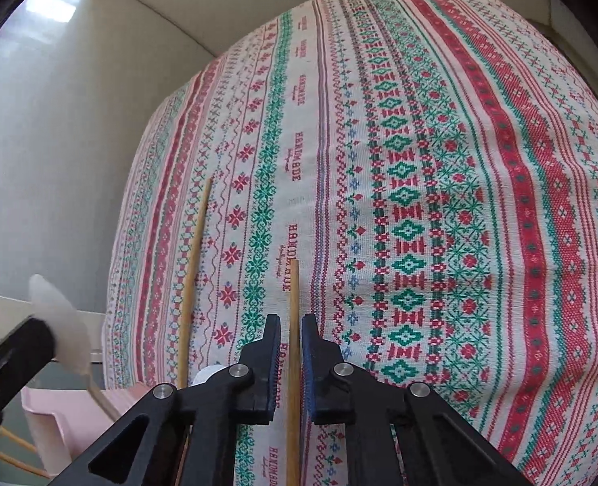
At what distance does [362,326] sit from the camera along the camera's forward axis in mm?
114

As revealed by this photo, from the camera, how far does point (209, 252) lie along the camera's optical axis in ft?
0.590

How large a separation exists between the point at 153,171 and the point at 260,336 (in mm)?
261

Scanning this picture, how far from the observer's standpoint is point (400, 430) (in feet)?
0.181

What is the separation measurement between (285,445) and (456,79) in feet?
0.835

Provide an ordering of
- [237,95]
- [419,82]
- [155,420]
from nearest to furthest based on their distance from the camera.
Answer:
[155,420], [419,82], [237,95]

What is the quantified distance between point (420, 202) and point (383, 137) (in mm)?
46

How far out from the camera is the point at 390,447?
42 millimetres

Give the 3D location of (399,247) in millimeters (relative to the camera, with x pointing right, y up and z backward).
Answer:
(49, -2, -114)

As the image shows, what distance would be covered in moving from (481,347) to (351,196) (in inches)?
4.00

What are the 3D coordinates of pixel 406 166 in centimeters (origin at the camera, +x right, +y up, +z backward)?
(5.8, 4.2, -12.1)

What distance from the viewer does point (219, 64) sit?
0.271m

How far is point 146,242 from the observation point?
9.32 inches

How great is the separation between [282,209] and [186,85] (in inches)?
13.05

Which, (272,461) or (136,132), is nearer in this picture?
(272,461)

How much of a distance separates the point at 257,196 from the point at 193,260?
73 mm

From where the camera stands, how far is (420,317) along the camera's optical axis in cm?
10.1

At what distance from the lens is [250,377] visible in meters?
0.073

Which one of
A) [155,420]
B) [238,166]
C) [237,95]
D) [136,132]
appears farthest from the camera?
[136,132]

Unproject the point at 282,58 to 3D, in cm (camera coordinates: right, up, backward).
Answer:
(-1.5, 19.1, -20.3)

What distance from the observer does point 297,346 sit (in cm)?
12.1

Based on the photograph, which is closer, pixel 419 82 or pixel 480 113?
pixel 480 113

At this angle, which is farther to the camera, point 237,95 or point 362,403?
point 237,95
